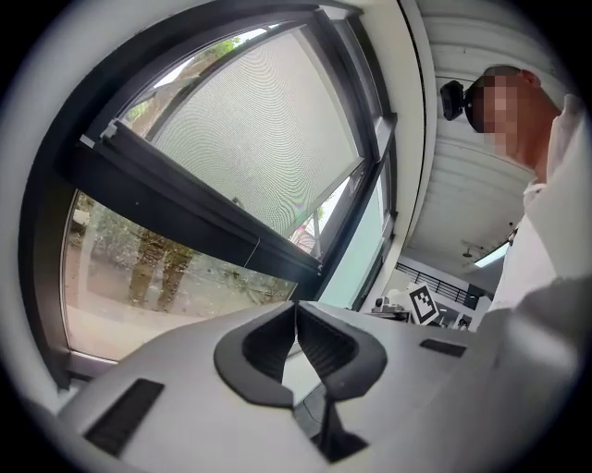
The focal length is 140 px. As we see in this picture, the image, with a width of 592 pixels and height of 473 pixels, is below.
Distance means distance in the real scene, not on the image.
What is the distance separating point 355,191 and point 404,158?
119.1 centimetres

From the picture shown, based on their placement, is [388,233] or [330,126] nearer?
[330,126]

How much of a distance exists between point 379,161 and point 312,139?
1.596ft

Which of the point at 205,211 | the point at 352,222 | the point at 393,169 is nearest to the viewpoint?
the point at 205,211

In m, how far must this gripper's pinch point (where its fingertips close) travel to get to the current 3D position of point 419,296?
0.204

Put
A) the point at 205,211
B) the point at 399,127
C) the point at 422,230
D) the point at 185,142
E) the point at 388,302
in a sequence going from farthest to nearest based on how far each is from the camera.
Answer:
1. the point at 422,230
2. the point at 399,127
3. the point at 185,142
4. the point at 205,211
5. the point at 388,302

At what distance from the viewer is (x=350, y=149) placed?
738 millimetres

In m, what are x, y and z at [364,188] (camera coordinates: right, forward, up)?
(0.404, 0.728, 0.263)

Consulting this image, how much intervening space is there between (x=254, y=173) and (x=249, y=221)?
13.65 inches

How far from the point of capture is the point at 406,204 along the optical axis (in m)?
1.833

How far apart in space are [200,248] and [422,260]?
4.768 m

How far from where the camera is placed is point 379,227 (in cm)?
173.8

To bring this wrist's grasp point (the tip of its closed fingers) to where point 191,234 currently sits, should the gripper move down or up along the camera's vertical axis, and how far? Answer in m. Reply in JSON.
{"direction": "up", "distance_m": 0.054}

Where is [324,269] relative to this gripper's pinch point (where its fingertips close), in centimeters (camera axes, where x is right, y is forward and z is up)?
(13.9, 55.6, -11.7)

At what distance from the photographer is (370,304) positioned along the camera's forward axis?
8.220 ft

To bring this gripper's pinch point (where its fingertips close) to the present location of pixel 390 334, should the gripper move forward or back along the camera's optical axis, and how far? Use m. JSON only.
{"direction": "back", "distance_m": 0.062}

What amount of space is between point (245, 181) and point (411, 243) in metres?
4.301

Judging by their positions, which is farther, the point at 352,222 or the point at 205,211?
the point at 352,222

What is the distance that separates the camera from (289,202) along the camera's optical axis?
75.3 cm

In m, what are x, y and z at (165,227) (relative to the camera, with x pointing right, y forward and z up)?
(-0.236, 0.202, 0.013)

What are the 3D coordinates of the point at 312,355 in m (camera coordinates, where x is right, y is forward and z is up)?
(0.012, 0.078, -0.084)

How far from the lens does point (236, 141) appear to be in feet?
1.485

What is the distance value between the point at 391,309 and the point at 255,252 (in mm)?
322

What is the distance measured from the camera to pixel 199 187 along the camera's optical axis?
221mm

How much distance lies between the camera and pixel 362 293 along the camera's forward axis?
6.410ft

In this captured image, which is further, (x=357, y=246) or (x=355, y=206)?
(x=357, y=246)

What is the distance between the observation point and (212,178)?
1.586 feet
